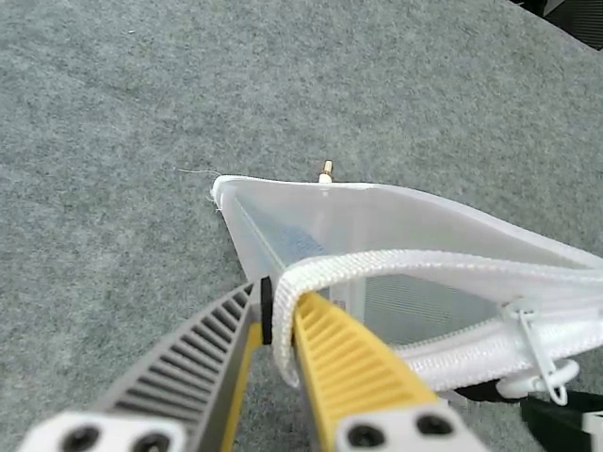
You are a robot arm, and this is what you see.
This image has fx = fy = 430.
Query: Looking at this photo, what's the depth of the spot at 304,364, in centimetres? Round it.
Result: Depth: 10 cm.
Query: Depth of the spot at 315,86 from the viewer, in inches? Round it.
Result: The spot at 315,86 sits about 13 in away.
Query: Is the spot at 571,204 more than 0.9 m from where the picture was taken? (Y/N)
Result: N
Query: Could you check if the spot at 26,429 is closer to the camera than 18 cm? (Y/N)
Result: N
